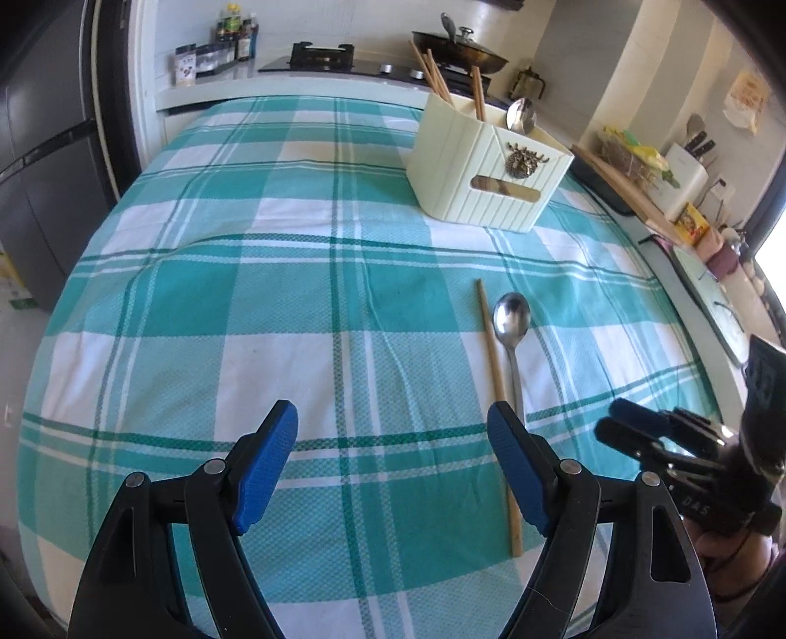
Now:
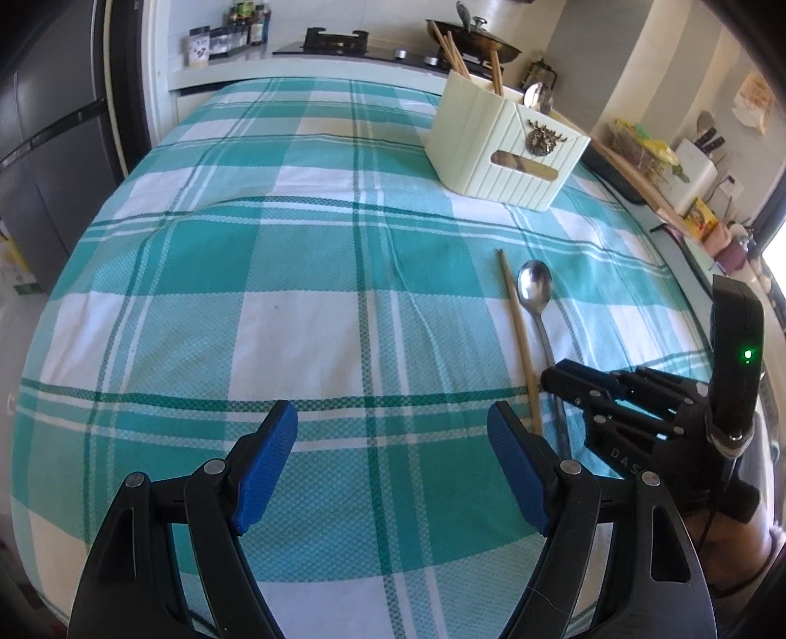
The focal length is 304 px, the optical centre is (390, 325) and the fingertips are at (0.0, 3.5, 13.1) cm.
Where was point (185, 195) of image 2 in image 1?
[169, 231]
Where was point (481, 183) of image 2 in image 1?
[461, 208]
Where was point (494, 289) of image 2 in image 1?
[469, 322]
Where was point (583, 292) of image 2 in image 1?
[565, 316]
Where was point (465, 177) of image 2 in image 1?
[445, 202]
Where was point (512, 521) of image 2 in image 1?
[484, 548]
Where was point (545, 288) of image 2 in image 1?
[521, 321]
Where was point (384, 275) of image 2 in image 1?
[358, 315]
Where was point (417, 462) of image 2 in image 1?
[388, 498]
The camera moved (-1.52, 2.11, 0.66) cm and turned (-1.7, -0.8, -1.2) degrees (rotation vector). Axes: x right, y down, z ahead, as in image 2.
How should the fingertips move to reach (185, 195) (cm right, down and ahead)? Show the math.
Match in image 1: (169, 231)
Lens distortion: too large to triangulate
Depth ≈ 22.1 cm
Right of the camera ≈ -19.4 cm
Down from the camera ≈ -12.3 cm
Offset = (right, down, depth) − fingertips = (-19.4, -12.3, 22.1) − (0.0, 3.5, 13.1) = (-19.4, -15.8, 9.0) cm
Between the fingers? no
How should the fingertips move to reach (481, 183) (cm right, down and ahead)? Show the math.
Match in image 1: (461, 208)
Lens distortion: too large to triangulate
Depth ≈ 29.4 cm
Right of the camera ≈ 9.8 cm
Down from the camera ≈ -15.4 cm
Offset = (right, down, depth) − fingertips = (9.8, -15.4, 29.4) − (0.0, 3.5, 13.1) = (9.8, -18.9, 16.3) cm
Between the fingers? no
